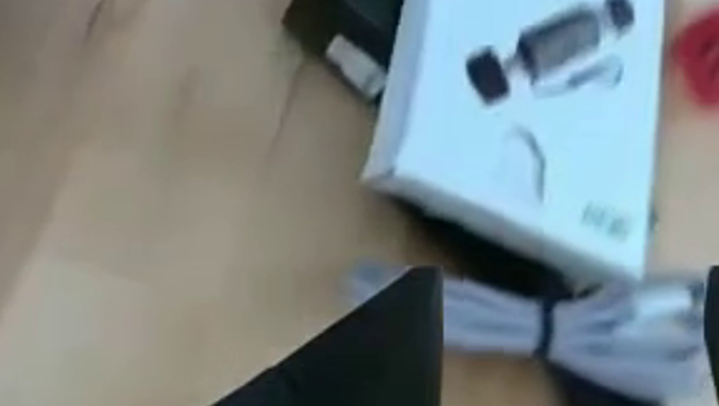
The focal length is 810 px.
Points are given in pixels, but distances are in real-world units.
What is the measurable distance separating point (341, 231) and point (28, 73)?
88 mm

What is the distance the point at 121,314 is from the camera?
21.0cm

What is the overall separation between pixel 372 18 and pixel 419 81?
0.034 metres

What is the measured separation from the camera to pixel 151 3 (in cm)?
23.5

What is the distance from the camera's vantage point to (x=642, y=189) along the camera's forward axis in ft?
0.738

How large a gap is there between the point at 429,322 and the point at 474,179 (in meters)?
0.109

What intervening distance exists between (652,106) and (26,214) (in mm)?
171

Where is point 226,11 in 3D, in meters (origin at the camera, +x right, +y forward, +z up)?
(-0.037, 0.242, 0.055)

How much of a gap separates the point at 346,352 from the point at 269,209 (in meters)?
0.150

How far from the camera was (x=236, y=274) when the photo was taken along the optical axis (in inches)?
8.72

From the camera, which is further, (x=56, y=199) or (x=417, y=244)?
(x=417, y=244)

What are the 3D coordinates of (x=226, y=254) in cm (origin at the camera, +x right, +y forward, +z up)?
(-3.3, 22.2, -1.3)

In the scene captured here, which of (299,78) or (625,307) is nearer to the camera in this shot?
(625,307)

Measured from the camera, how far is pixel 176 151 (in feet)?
0.741

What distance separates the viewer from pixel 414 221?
0.794 ft

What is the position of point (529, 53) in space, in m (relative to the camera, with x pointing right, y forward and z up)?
(0.046, 0.215, 0.040)

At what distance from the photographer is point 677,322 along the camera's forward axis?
21.6 cm

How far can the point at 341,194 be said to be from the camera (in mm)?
237

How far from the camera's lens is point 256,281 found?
22.3 centimetres

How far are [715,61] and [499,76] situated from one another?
0.399 feet

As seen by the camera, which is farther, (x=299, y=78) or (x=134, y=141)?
(x=299, y=78)
